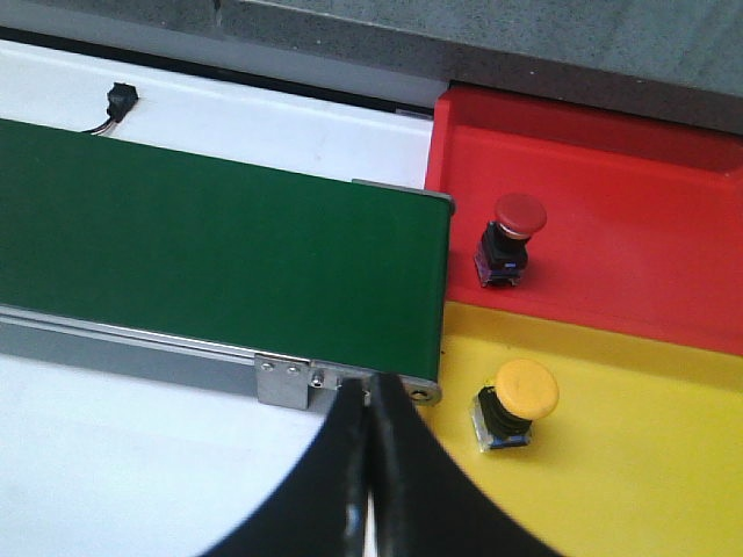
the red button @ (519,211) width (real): 0.037 m.
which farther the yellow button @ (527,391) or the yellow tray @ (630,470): The yellow tray.
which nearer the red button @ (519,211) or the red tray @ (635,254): The red button.
